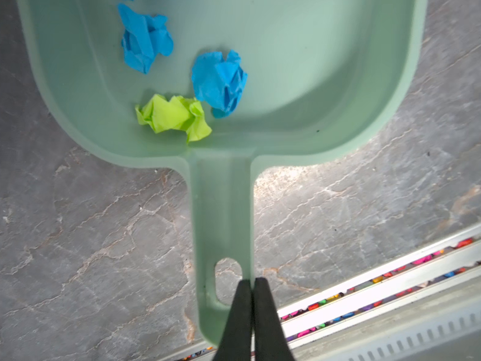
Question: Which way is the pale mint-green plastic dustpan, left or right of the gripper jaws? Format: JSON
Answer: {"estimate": "right"}

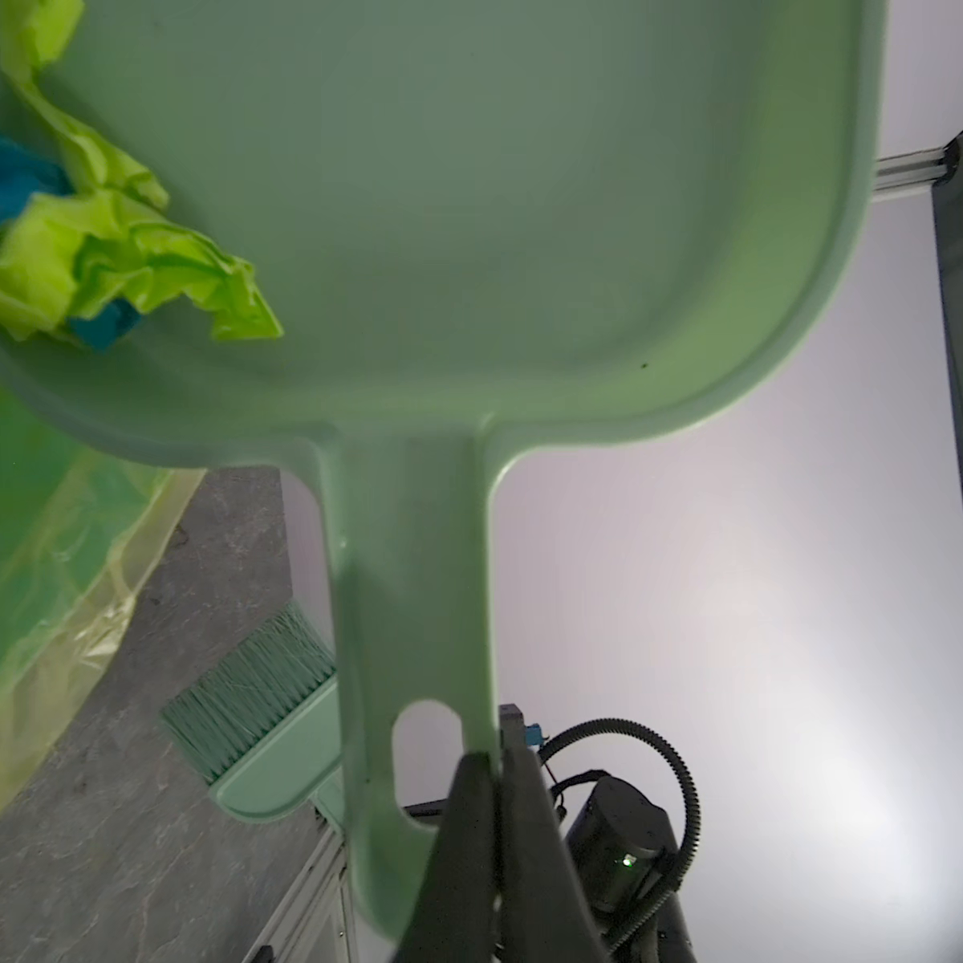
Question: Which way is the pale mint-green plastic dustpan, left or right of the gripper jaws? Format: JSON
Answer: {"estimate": "right"}

